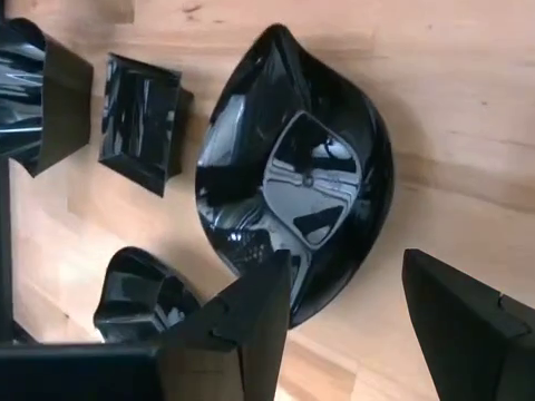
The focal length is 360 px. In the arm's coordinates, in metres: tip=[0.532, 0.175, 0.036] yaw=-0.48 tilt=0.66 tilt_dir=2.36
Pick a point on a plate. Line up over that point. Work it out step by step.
Plate: at (294, 212)
Going straight down, the gripper lands at: (366, 253)
Offset right in the image ~ -0.024 m
Offset up in the image ~ 0.011 m
Image right, in the arm's axes = (cos(yaw), sin(yaw)) = (cos(-0.48), sin(-0.48)) = (0.887, -0.462)
Image up, in the arm's axes = (-sin(yaw), cos(yaw)) = (0.462, 0.887)
Move = offset right * image right + offset up * image up = -0.024 * (0.887, -0.462) + 0.011 * (0.462, 0.887) = (-0.016, 0.021) m
Target = tip + move = (0.532, 0.175) + (-0.016, 0.021) = (0.516, 0.196) m
Distance to move = sqrt((-0.016)**2 + 0.021**2) = 0.026 m
Lined up before moving (within 0.02 m)? 0.026 >= 0.02, so no
